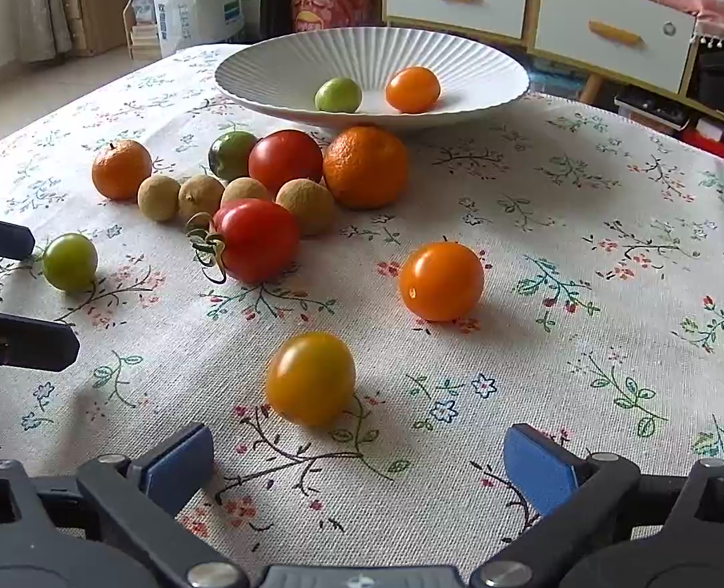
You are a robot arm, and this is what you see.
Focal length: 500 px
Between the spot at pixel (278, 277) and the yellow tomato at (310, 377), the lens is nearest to the yellow tomato at (310, 377).
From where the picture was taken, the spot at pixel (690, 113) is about 35.9 in away.
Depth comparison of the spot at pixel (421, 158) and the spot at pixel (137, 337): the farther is the spot at pixel (421, 158).
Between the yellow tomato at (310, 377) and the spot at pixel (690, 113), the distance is 46.4 in.
